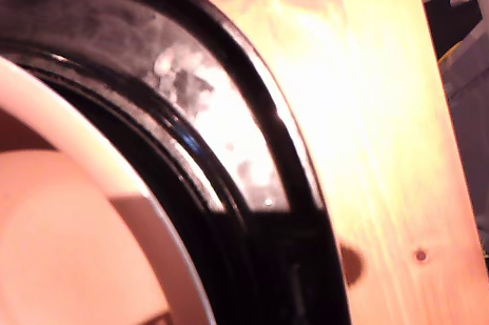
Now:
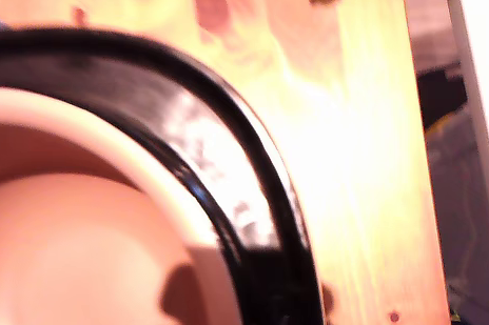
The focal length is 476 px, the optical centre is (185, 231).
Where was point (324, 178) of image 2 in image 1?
[330, 115]
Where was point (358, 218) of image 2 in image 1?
[372, 154]
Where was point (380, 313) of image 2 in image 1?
[405, 253]
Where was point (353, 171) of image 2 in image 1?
[361, 104]
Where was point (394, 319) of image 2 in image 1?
[421, 257]
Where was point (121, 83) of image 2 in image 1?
[83, 14]
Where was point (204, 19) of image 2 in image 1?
out of view
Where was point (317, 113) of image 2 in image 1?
[316, 44]
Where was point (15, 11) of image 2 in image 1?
out of view
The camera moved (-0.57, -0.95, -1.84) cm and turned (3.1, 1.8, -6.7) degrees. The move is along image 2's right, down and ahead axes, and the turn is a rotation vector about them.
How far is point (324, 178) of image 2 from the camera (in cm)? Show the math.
Match in image 1: (330, 115)
Lens distortion: small
With the camera's turn undone = (330, 115) rotated by (-3.1, -1.8, 6.7) degrees = (323, 159)
Parallax in y = 159 - 178 = -19 px
Pixels from centre = 159 - 231 = -72 px
Depth = (focal length * move down - pixels from centre * move ahead) / parallax = (476 * (-0.95) - (-72) * (-1.84)) / (-19) = (-452.2 - 132.48) / (-19) = -584.68 / (-19) = 30.8 cm
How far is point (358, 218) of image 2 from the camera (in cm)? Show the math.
Match in image 1: (372, 154)
Lens distortion: small
With the camera's turn undone = (372, 154) rotated by (-3.1, -1.8, 6.7) degrees = (360, 202)
Parallax in y = 202 - 218 = -16 px
Pixels from centre = 202 - 231 = -29 px
Depth = (focal length * move down - pixels from centre * move ahead) / parallax = (476 * (-0.95) - (-29) * (-1.84)) / (-16) = (-452.2 - 53.36) / (-16) = -505.56 / (-16) = 31.6 cm
